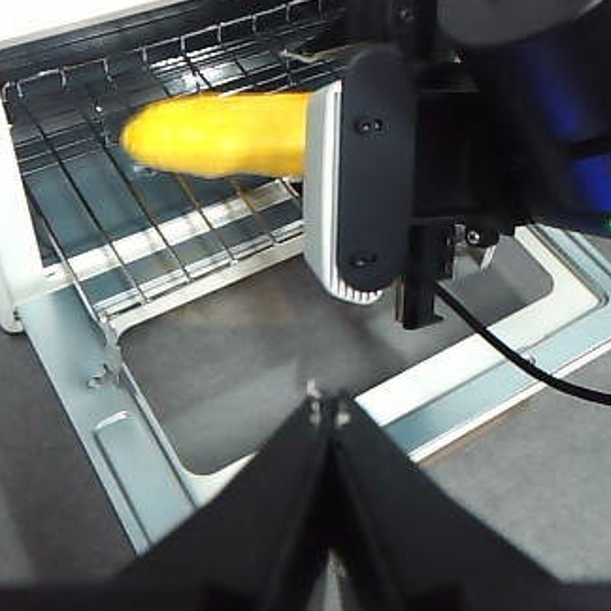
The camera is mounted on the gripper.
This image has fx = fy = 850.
<question>Robot, how far are your fingertips from the cob at pixel (x=217, y=136)?</question>
<answer>About 24.6cm</answer>
